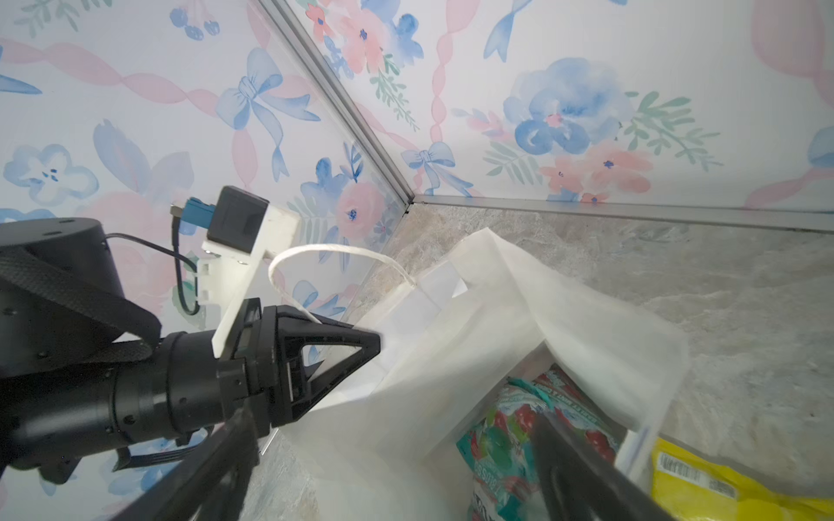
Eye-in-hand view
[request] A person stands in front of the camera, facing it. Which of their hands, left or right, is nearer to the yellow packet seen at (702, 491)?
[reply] left
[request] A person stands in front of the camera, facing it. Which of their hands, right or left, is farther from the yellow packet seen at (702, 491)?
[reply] right
